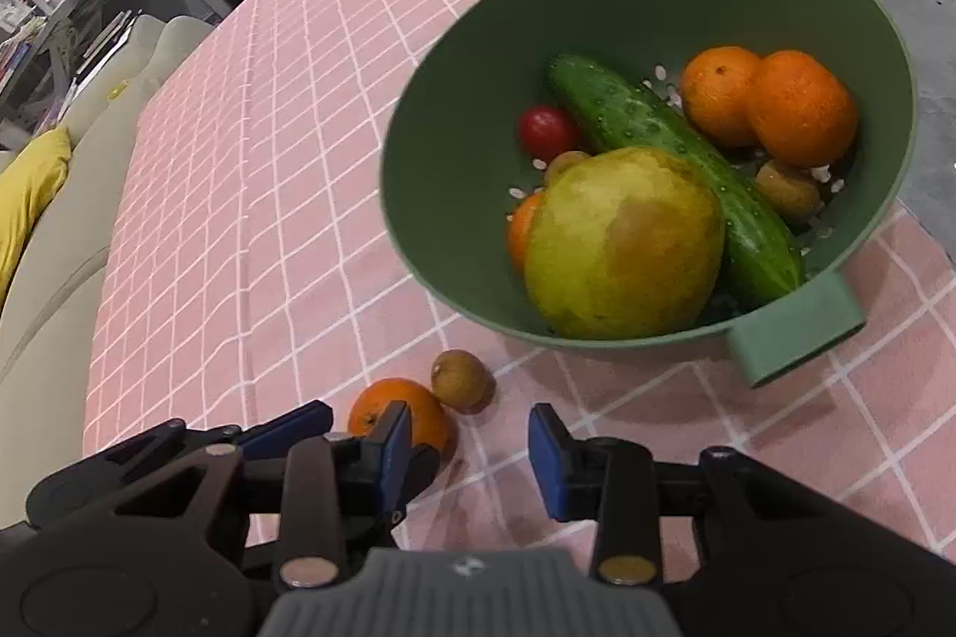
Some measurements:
The distance between the lens and the handle located at column 797, row 336 is 10.6 cm.
In this photo, of the bowl located at column 406, row 162 and the yellow cushion located at column 8, row 220, the more distant one is the yellow cushion.
From the camera's viewpoint, the closer of the brown fruit located at column 462, row 379 and the cloth located at column 261, row 162 is the brown fruit.
Between the bowl located at column 406, row 162 and the yellow cushion located at column 8, row 220, the distance is 127.5 cm.
